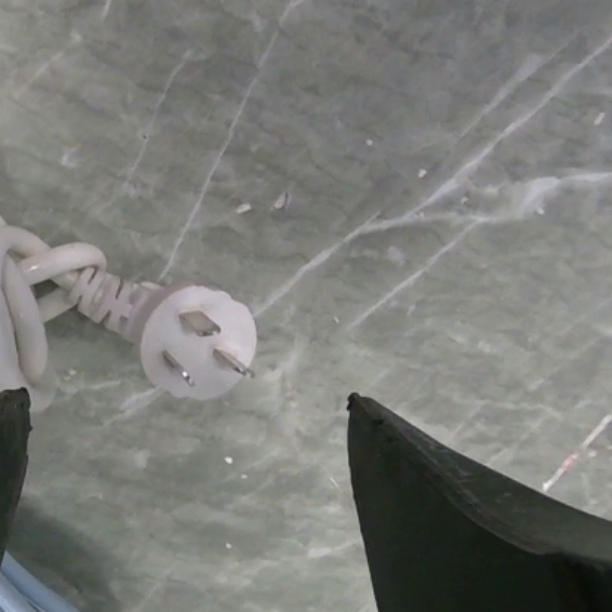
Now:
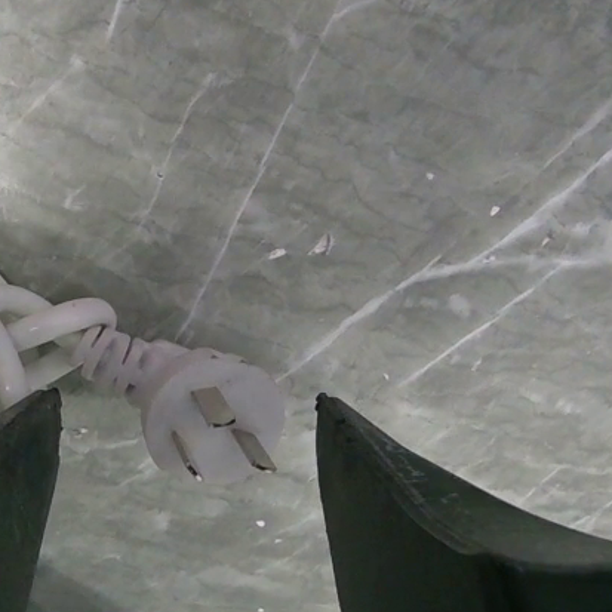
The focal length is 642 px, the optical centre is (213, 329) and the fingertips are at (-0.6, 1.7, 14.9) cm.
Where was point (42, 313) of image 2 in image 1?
[44, 253]
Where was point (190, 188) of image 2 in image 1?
[170, 149]
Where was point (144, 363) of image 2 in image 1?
[134, 299]
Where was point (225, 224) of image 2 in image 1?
[200, 181]
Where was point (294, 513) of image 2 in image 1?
[258, 449]
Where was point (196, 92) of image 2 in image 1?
[176, 65]
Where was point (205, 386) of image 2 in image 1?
[191, 310]
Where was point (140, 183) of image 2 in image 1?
[127, 143]
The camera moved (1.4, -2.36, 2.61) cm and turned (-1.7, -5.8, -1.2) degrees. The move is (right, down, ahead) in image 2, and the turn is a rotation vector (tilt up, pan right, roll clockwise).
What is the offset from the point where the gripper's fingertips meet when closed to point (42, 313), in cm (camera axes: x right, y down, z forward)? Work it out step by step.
Same point in image 1: (44, 253)
Lens distortion: small
With the camera's turn undone = (44, 253) rotated by (1.7, 5.8, 1.2) degrees = (113, 233)
Parallax in y = 233 - 313 = -80 px
Pixels from centre = 233 - 329 = -96 px
Depth = (focal length * move down - pixels from centre * move ahead) / parallax = (642 * (-2.36) - (-96) * 2.61) / (-80) = (-1515.12 - (-250.56)) / (-80) = -1264.56 / (-80) = 15.8 cm
Right of the camera = (x - centre x) * depth / focal length = (42 - 213) * 15.8 / 642 = -4.2 cm
Down from the camera = (y - centre y) * depth / focal length = (313 - 329) * 15.8 / 642 = -0.4 cm
Offset = (right, down, depth) - fingertips = (-4.2, -0.4, 15.8) - (-0.6, 1.7, 14.9) = (-3.6, -2.1, 0.9) cm
Would the fingertips close on that exact spot? no
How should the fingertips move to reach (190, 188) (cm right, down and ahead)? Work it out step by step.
Same point in image 1: (170, 149)
Lens distortion: small
With the camera's turn undone = (170, 149) rotated by (1.7, 5.8, 1.2) degrees = (239, 128)
Parallax in y = 128 - 188 = -60 px
Pixels from centre = 128 - 329 = -201 px
Depth = (focal length * move down - pixels from centre * move ahead) / parallax = (642 * (-2.36) - (-201) * 2.61) / (-60) = (-1515.12 - (-524.61)) / (-60) = -990.51 / (-60) = 16.5 cm
Right of the camera = (x - centre x) * depth / focal length = (190 - 213) * 16.5 / 642 = -0.6 cm
Down from the camera = (y - centre y) * depth / focal length = (188 - 329) * 16.5 / 642 = -3.6 cm
Offset = (right, down, depth) - fingertips = (-0.6, -3.6, 16.5) - (-0.6, 1.7, 14.9) = (0.0, -5.3, 1.6) cm
Would the fingertips close on that exact spot? no
